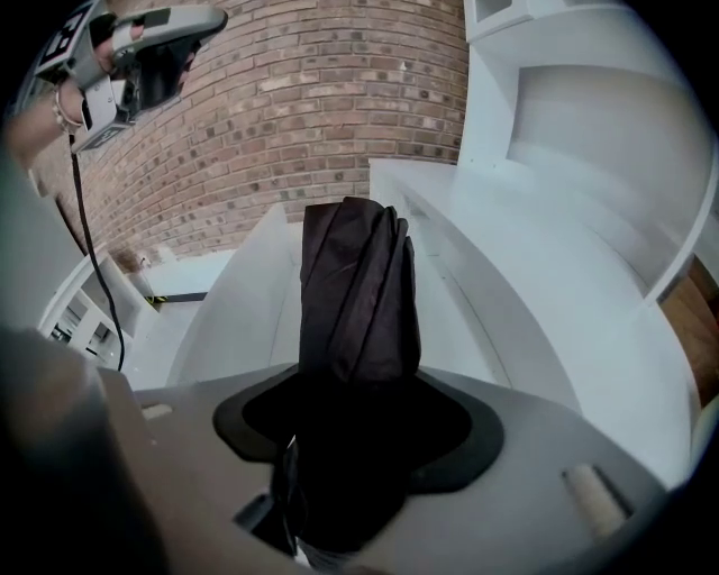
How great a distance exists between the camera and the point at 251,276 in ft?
0.540

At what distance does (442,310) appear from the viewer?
22.4cm

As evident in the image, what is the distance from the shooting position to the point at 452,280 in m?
0.265

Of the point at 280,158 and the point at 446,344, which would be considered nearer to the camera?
the point at 446,344

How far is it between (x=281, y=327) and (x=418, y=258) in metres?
0.259

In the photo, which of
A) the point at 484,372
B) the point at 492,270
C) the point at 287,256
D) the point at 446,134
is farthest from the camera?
the point at 446,134

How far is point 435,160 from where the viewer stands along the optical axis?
0.612 metres

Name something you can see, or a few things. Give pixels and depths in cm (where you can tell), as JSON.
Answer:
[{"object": "folded black umbrella", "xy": [356, 288]}, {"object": "open white drawer", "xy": [240, 309], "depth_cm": 14.4}]

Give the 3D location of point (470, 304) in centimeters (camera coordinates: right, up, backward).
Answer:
(16.7, -3.2, -22.8)

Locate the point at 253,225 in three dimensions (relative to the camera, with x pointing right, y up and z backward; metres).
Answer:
(-0.538, 0.297, -0.759)

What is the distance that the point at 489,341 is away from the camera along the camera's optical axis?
0.184 meters

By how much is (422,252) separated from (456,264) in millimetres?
69

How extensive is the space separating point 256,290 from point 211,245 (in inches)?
39.30

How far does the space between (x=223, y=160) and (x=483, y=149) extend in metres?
1.056

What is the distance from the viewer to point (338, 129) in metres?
0.515

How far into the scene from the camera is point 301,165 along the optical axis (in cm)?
60.0

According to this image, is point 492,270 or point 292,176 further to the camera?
point 292,176

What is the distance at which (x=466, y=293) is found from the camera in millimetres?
235
